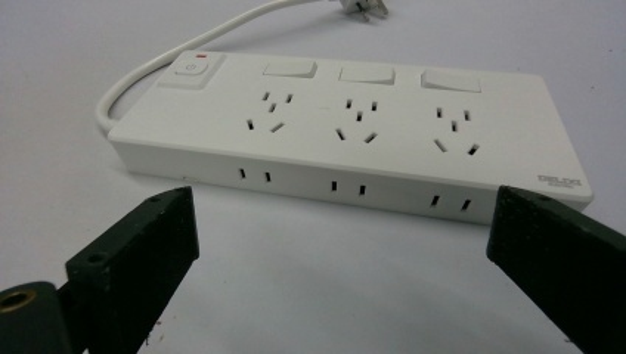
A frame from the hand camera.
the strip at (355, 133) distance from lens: 0.15 meters
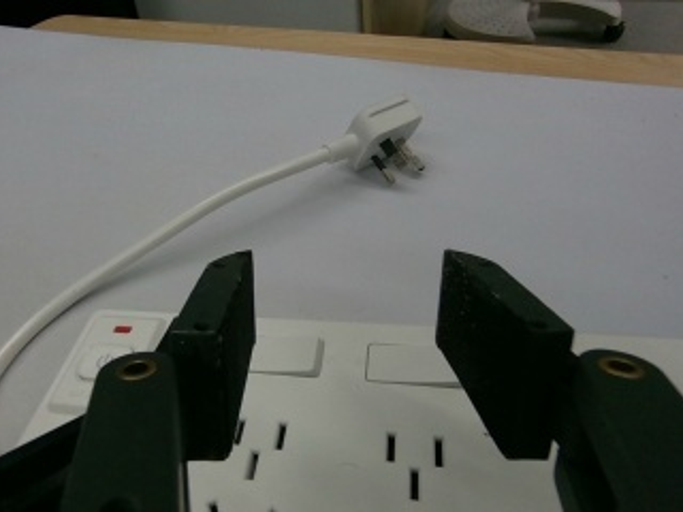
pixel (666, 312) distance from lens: 0.18 meters
